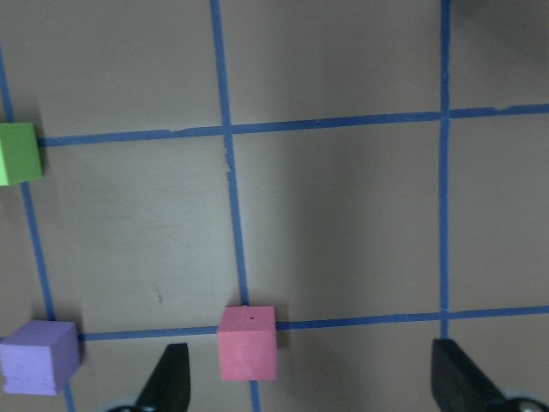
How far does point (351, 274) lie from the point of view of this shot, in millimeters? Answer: 473 mm
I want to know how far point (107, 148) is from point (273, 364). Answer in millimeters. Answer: 300 mm
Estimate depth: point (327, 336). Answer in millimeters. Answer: 489 mm
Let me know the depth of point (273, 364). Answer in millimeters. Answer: 431 mm
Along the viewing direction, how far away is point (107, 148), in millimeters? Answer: 445 mm
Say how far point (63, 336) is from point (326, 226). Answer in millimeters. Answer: 334 mm
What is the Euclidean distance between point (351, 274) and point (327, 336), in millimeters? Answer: 86 mm
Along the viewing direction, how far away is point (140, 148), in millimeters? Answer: 444 mm
